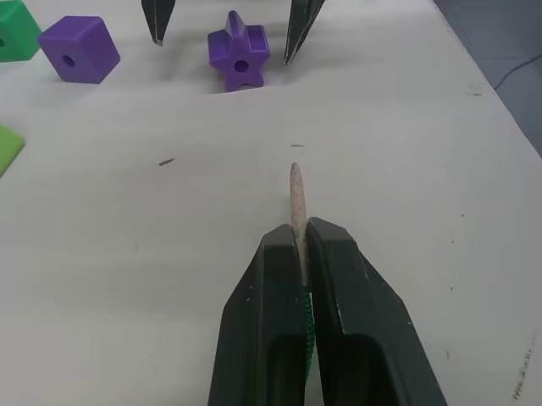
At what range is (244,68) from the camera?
180mm

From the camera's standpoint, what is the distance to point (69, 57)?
7.80 inches

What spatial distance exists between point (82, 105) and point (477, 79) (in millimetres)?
227

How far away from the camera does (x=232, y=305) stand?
6.7 cm

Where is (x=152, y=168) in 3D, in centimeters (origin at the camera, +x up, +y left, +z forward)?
(1.6, 5.6, 15.7)

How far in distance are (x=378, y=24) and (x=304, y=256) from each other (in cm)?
20.1

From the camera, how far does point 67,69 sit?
8.15 inches

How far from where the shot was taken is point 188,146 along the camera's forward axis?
0.539ft

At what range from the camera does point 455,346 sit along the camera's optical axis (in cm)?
10.1

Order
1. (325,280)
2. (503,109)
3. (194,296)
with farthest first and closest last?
1. (503,109)
2. (194,296)
3. (325,280)

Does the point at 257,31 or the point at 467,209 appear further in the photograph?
the point at 257,31

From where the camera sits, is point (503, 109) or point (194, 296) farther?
point (503, 109)

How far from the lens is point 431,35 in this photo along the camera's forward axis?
0.689 ft

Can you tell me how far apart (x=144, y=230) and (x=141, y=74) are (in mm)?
126

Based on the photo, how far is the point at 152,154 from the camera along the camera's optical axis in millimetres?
164

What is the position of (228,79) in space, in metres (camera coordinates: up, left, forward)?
(0.068, 0.023, 0.182)

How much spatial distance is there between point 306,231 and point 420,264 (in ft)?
0.161

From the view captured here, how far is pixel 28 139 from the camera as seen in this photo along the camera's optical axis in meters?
0.185

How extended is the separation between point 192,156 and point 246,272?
3.93 inches

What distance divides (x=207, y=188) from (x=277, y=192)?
3.1 cm

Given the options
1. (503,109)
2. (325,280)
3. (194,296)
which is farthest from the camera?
(503,109)

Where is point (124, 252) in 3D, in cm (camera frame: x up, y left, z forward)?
(-2.0, 5.8, 13.0)

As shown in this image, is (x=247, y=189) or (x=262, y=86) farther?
(x=262, y=86)
